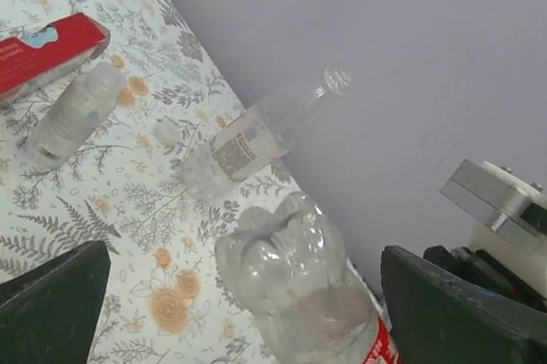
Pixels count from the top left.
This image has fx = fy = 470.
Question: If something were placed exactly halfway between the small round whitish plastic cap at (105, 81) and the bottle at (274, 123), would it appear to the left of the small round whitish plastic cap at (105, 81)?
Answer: no

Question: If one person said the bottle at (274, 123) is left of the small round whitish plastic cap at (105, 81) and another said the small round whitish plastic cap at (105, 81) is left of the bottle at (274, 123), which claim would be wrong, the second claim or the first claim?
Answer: the first claim

